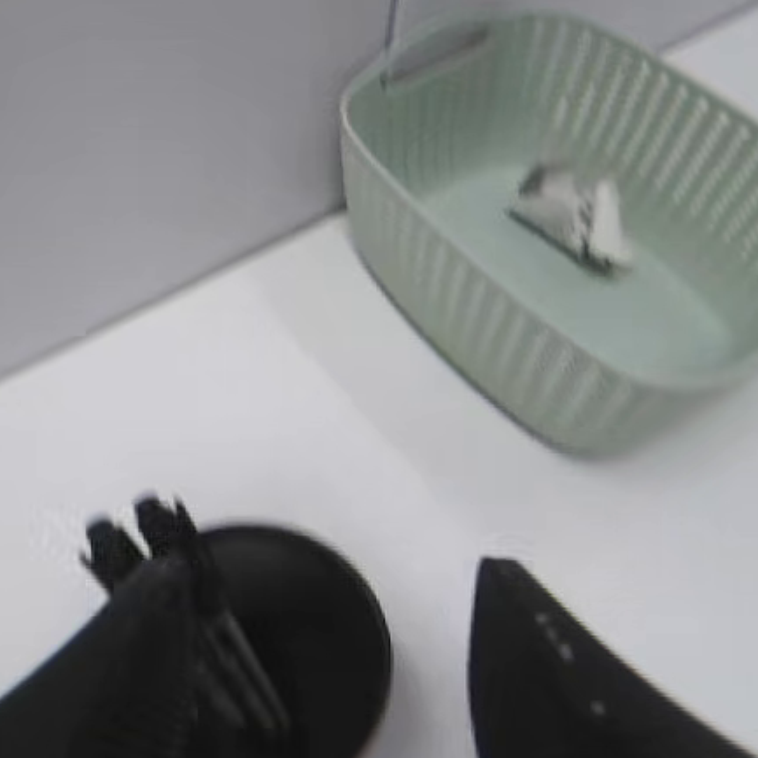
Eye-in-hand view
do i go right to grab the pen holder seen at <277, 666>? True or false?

False

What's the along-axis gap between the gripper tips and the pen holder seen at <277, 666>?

10.2 cm.

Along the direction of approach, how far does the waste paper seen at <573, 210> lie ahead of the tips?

Around 34.1 cm to go.

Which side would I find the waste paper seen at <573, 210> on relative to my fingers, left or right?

It's right for the waste paper seen at <573, 210>.

